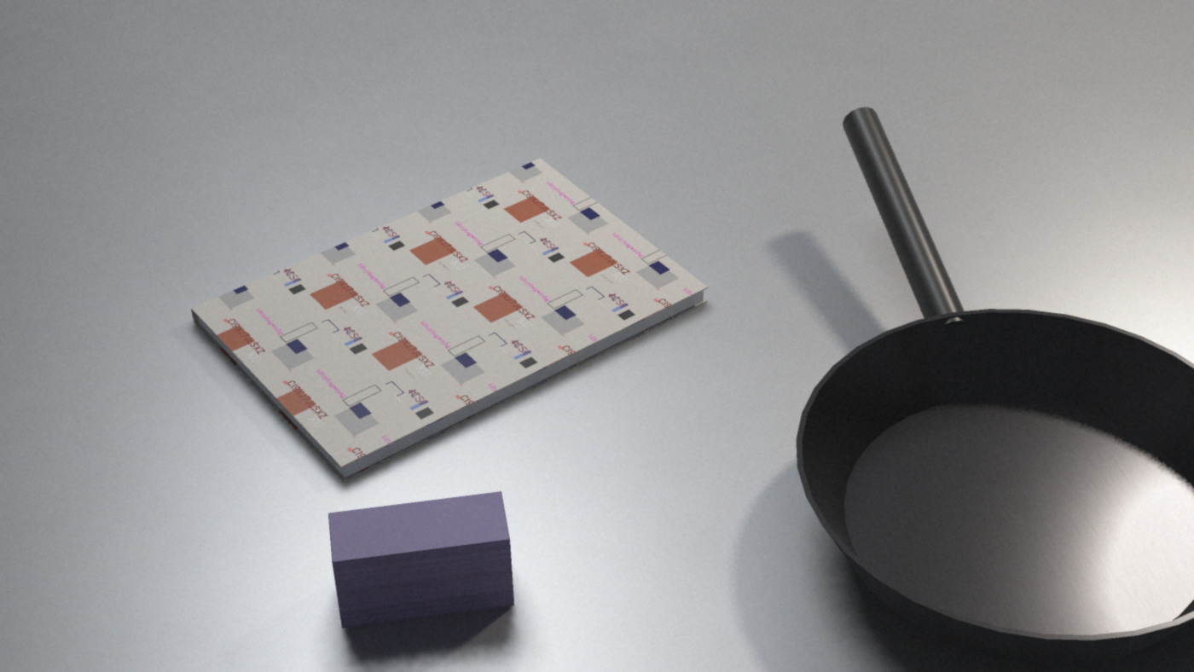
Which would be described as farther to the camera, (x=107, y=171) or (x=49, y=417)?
(x=107, y=171)

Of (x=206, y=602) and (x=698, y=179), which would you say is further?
(x=698, y=179)

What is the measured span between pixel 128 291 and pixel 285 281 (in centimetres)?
9.8

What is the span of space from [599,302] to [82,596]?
1.111 feet

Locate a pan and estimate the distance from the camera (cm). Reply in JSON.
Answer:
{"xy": [1004, 463], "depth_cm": 102.2}

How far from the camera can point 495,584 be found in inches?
37.14

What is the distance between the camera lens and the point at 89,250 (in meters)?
1.188

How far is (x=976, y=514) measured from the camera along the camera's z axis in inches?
39.09

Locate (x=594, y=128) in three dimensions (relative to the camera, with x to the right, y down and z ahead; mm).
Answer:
(-2, -138, 1283)

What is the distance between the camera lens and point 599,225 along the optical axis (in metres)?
1.180

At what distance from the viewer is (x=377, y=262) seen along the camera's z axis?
3.790 ft

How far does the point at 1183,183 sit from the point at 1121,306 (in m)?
0.139

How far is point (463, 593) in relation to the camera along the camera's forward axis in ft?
3.095

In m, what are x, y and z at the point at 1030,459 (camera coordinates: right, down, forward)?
(0.231, 0.066, 1.024)

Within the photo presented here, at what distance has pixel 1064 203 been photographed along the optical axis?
1.209 m

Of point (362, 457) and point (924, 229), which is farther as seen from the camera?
point (924, 229)

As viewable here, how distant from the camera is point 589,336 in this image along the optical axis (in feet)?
3.602

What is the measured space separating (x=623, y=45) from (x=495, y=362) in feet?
1.199
